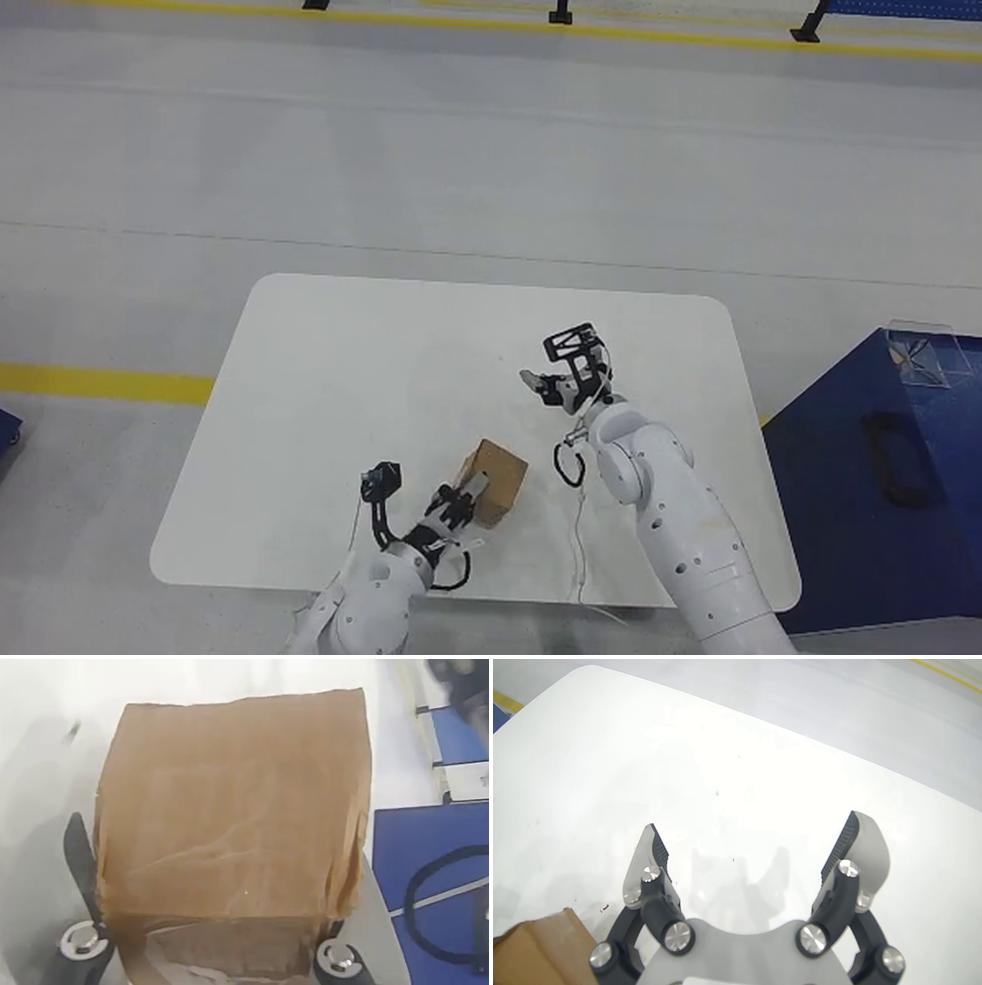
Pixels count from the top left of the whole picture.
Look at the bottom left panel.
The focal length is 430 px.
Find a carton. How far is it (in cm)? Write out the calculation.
Pixel: (233, 825)
Endpoints: (94, 838), (363, 853)
Span in pixels = √((363 − 94)² + (853 − 838)²) = 269 px
True span ≈ 7.1 cm
Depth = focal length × true span ÷ span in pixels = 430 × 7.1 ÷ 269 = 11.3 cm
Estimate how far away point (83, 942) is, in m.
0.10
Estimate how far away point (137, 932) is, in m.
0.11
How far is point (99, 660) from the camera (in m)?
0.20
